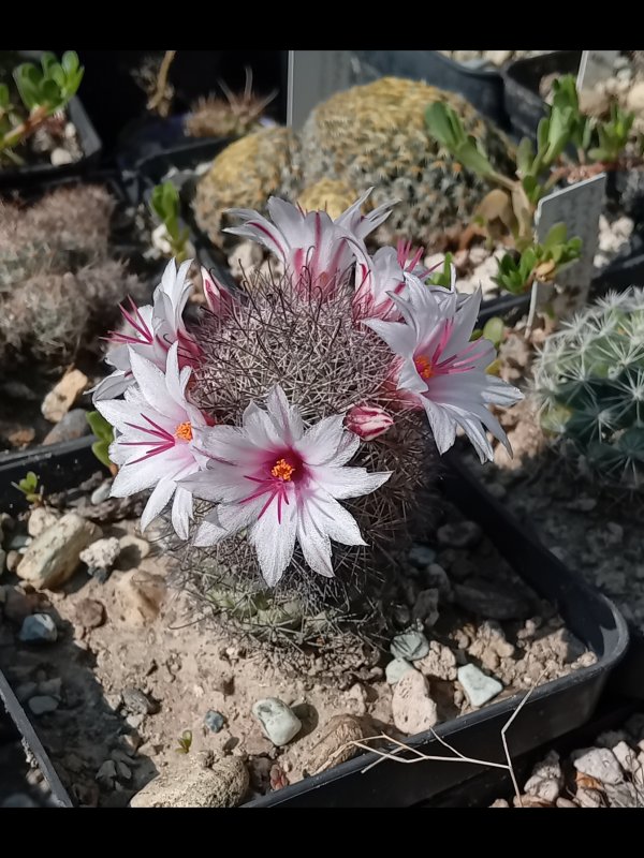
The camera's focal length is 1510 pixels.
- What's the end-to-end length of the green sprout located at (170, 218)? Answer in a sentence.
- It's about 0.7 inches long.
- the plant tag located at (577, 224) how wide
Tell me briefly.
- 0.5 inches or so.
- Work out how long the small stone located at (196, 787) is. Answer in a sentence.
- That's around 0.8 inches.
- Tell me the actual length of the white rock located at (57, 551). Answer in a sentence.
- It measures roughly 0.6 inches.
